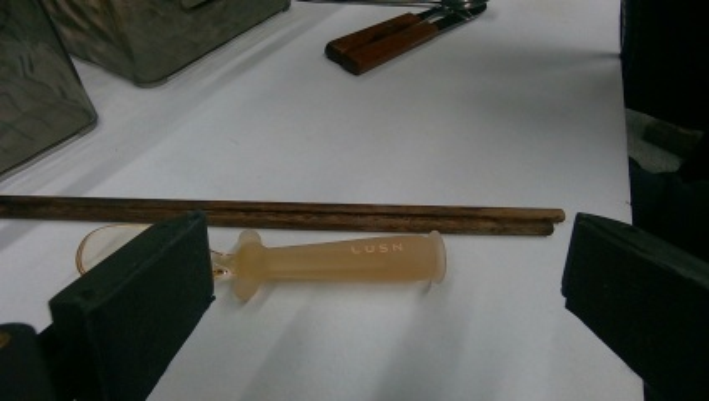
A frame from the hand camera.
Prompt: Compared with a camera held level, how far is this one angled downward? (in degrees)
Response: 50

